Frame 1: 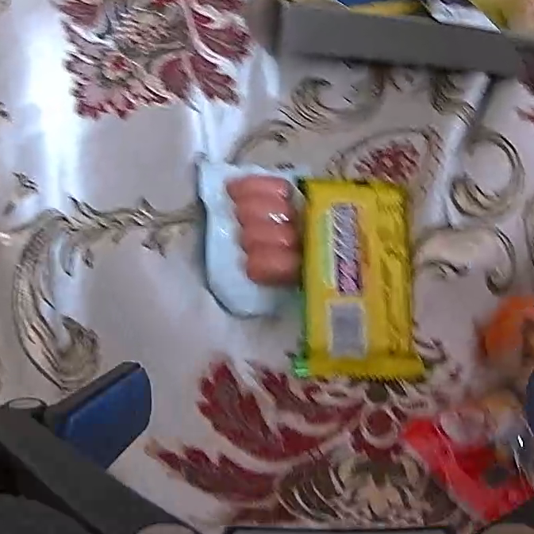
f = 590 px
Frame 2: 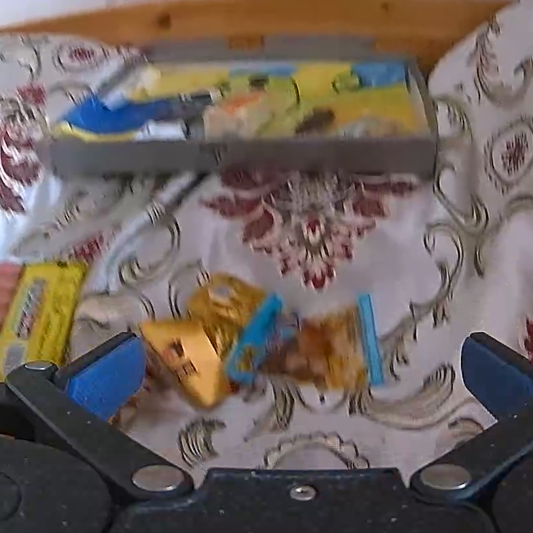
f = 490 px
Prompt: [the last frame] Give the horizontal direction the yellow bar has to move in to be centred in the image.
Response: right

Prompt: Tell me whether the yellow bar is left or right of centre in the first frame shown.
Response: right

